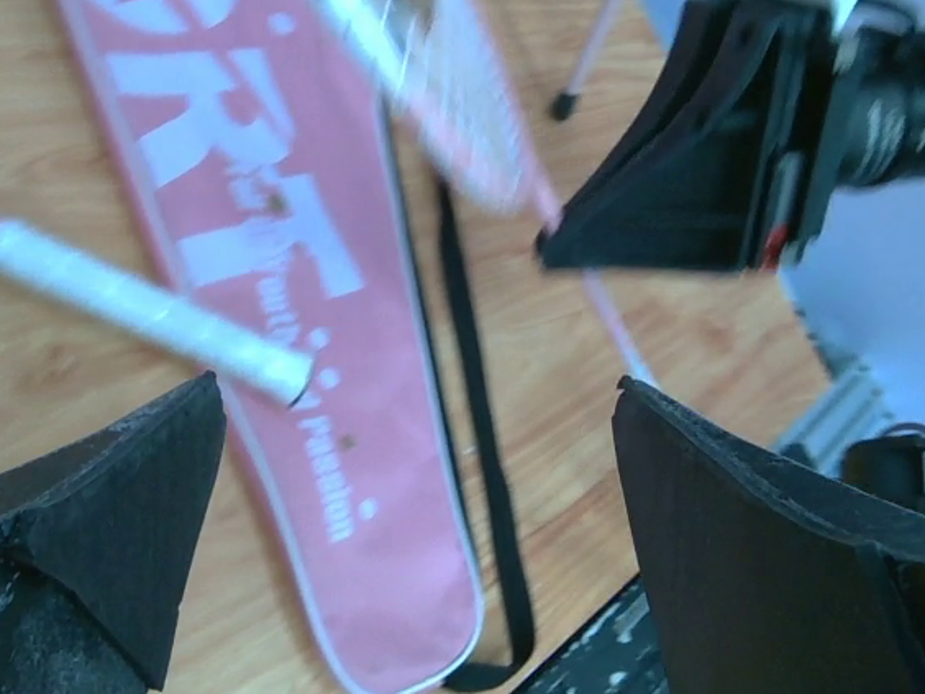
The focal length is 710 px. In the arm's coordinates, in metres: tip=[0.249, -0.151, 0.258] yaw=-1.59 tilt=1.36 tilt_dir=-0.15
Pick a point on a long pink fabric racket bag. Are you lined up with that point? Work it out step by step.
Long pink fabric racket bag: pixel (240, 110)
Where the gripper would land if it went straight down: (151, 523)
Gap right in the picture ≈ 0.010 m
Gap up in the picture ≈ 0.242 m
Picture right, in the arm's axes = (cos(yaw), sin(yaw)) = (cos(-1.59), sin(-1.59)) = (-0.019, -1.000)
Picture up, in the arm's axes = (-sin(yaw), cos(yaw)) = (1.000, -0.019)
Move = gap right × picture right + gap up × picture up = 0.010 × (-0.019, -1.000) + 0.242 × (1.000, -0.019) = (0.242, -0.015) m
Goal = tip + move = (0.249, -0.151) + (0.242, -0.015) = (0.491, -0.166) m
Length of the move = √(0.242² + (-0.015)²) = 0.242 m
Lined up (within 0.02 m)? 0.242 ≥ 0.02, so no
